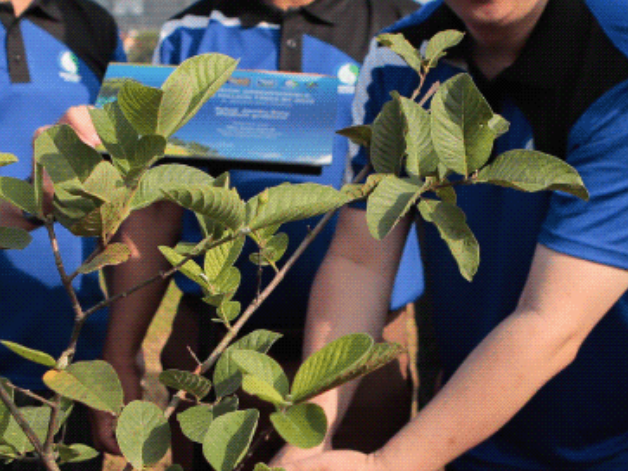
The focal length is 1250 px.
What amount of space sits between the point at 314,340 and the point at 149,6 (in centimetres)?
5241

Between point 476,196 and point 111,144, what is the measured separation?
42.1 inches

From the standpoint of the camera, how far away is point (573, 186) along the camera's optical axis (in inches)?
52.6

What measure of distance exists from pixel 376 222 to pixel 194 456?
178 centimetres

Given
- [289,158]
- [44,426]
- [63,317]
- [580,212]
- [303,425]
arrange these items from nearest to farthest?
1. [303,425]
2. [44,426]
3. [580,212]
4. [289,158]
5. [63,317]

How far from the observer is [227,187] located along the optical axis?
4.25 feet

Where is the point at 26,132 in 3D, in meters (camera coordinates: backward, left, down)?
(-3.20, 0.72, -0.26)

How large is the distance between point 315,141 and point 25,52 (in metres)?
1.07

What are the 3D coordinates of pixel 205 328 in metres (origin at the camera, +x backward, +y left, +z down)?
(-2.89, 0.25, 0.21)

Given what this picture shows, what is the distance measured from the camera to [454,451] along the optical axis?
5.89 ft

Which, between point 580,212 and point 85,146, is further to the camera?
point 580,212

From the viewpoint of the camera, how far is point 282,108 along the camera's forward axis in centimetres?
255

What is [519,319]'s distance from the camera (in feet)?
6.06

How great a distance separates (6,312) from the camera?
9.87ft

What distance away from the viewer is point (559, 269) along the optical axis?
188cm

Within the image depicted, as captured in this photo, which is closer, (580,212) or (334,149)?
(580,212)

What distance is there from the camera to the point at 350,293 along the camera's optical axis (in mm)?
2177

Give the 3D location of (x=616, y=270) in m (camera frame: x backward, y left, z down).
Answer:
(-1.91, -0.47, 0.05)

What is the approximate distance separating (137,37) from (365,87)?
14.1 feet

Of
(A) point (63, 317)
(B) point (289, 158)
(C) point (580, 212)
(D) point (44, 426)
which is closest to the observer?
(D) point (44, 426)

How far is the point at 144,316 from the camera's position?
2932 mm

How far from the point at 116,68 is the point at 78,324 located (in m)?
1.17

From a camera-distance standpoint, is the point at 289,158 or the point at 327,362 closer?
the point at 327,362
